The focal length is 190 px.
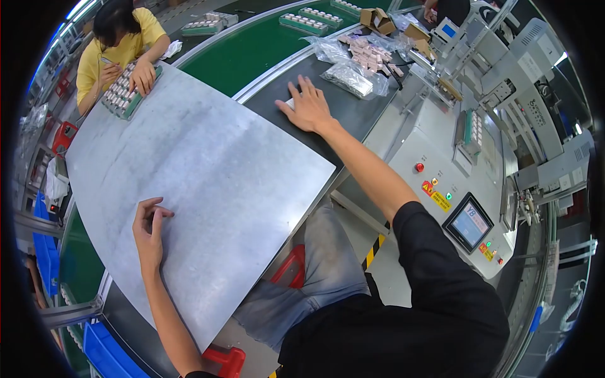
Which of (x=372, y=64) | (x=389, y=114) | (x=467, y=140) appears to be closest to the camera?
(x=467, y=140)

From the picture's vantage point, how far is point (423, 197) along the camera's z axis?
0.48 m

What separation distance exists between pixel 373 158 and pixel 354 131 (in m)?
0.22

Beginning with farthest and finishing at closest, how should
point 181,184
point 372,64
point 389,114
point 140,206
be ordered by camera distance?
point 389,114 → point 372,64 → point 181,184 → point 140,206

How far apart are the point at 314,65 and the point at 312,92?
0.607ft

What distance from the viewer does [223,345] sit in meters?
0.83

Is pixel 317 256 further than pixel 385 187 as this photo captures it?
Yes

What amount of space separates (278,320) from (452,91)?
2.781 feet

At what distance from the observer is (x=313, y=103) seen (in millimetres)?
416

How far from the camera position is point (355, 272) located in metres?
0.55

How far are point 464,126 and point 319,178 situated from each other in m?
0.53

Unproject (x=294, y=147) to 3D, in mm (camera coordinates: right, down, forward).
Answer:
(-29, -89, 400)

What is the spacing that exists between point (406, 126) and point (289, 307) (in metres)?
0.72

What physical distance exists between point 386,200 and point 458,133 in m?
0.42

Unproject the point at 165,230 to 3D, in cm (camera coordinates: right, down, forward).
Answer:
(-29.5, 8.5, 31.1)

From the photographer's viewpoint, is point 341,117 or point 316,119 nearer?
point 316,119

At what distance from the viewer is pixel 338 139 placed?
36.7 centimetres

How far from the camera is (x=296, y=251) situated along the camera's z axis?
96.4cm

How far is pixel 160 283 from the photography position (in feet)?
0.83

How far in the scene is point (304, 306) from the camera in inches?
18.37

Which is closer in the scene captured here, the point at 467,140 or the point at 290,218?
the point at 290,218

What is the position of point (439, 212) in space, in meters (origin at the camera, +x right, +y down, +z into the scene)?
(0.393, 0.069, 0.480)

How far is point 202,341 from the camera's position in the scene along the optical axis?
26.3 centimetres
